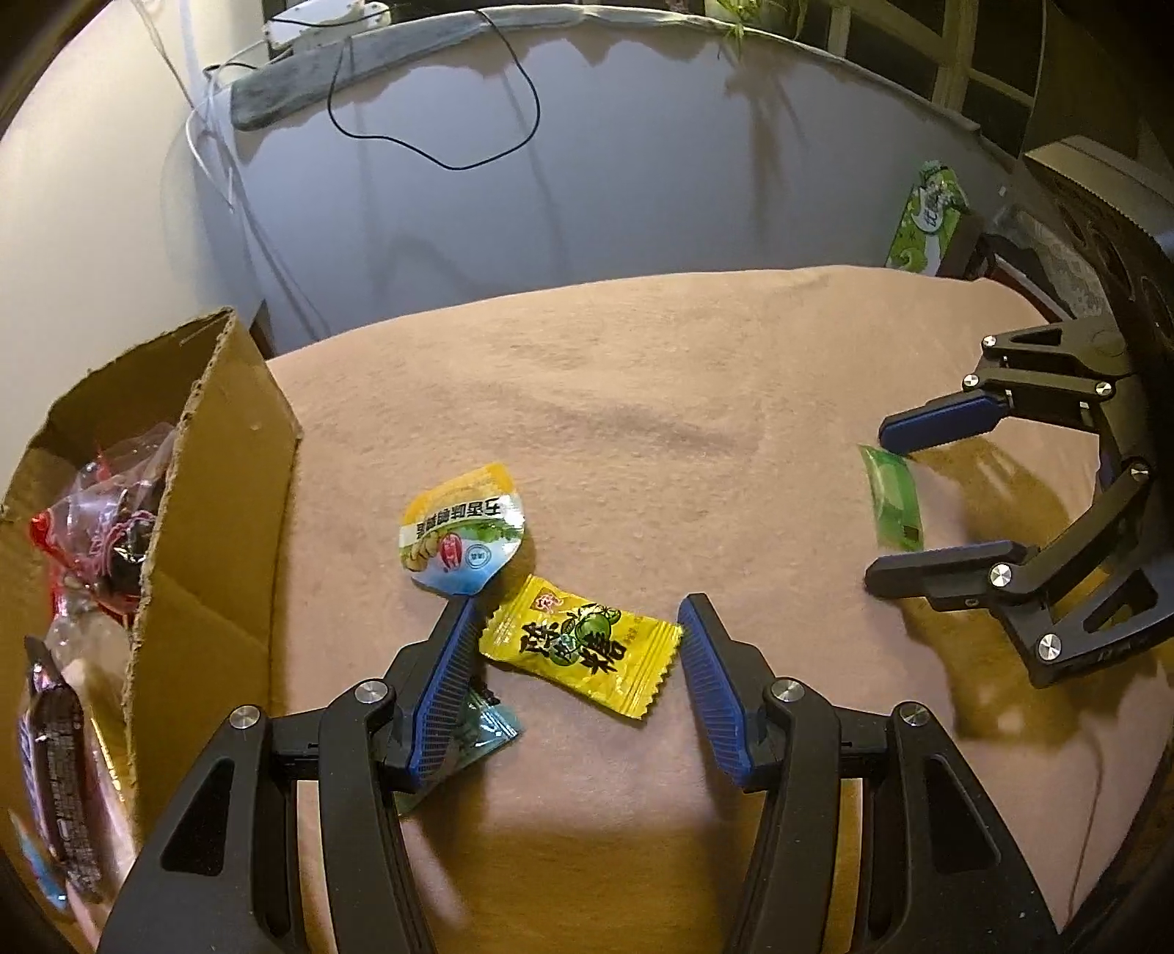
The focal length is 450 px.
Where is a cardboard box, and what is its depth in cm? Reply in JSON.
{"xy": [219, 470], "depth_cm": 9.9}
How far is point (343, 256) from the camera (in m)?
0.488
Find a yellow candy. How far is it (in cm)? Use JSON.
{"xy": [579, 652], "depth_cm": 11.2}
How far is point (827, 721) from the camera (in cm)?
6.4
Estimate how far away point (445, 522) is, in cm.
12.4
